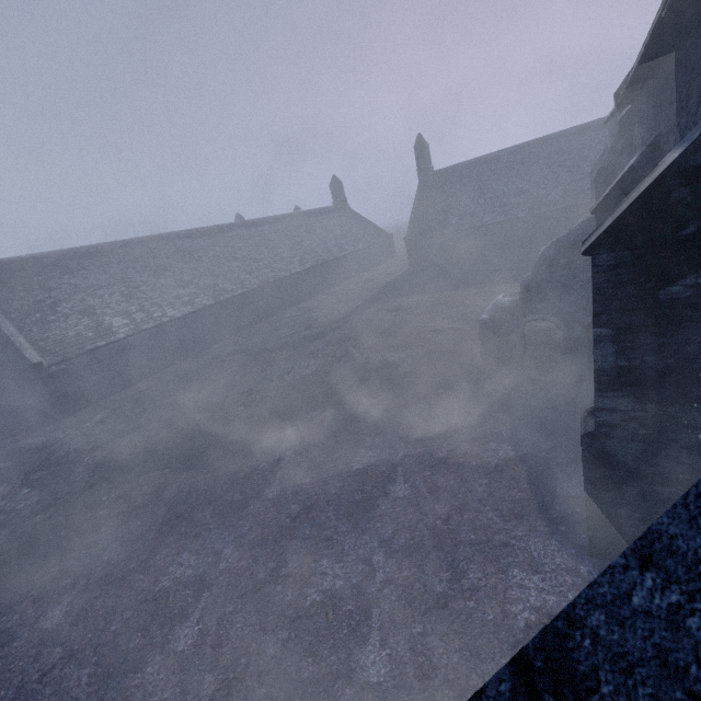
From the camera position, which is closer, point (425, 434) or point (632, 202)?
point (632, 202)

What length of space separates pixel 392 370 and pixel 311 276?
24.9 metres

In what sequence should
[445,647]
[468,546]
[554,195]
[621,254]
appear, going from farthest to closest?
[554,195]
[468,546]
[445,647]
[621,254]

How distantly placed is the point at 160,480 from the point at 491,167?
127 feet

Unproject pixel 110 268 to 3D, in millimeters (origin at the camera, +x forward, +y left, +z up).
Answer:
(25016, 17159, 5824)

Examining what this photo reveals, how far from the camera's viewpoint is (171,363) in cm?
2419

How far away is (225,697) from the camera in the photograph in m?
4.99

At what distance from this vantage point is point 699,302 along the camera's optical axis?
3631mm

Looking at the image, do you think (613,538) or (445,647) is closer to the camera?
(445,647)

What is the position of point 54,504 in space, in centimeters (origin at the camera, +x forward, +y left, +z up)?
(1096, 927, -481)

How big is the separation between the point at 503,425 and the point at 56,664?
1018cm

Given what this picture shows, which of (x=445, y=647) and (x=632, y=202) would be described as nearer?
(x=632, y=202)

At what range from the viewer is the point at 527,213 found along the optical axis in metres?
30.9

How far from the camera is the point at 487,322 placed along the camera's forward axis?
39.7 ft

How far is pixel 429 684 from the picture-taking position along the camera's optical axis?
4.56 m

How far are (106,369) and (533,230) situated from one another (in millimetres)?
34605

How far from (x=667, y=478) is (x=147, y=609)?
8.82 m

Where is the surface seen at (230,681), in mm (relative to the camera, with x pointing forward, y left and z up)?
(5156, 1764, -4874)

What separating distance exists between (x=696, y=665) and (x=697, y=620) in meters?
0.04

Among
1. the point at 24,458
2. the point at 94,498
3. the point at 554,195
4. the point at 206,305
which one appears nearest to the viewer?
the point at 94,498

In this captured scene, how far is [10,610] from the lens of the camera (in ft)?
24.4

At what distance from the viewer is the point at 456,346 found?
48.4ft

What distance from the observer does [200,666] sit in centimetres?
545
